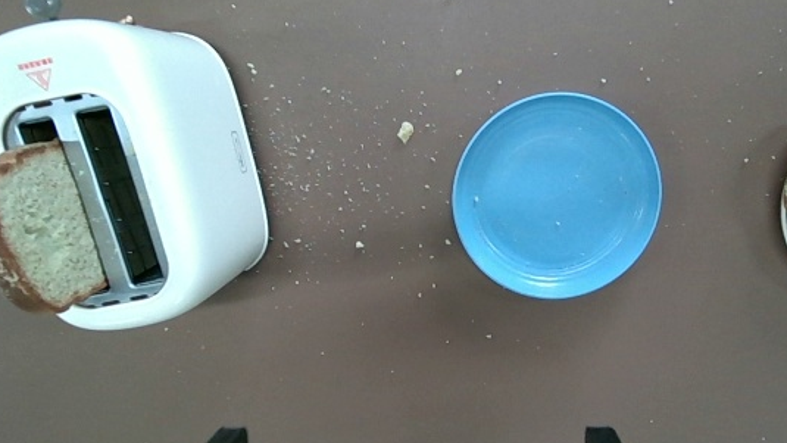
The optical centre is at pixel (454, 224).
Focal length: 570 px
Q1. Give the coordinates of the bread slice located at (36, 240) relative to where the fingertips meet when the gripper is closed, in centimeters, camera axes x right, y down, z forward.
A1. (-25.6, -5.2, 19.5)

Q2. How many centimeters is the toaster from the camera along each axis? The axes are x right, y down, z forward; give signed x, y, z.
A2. (-21.7, -8.4, 38.8)

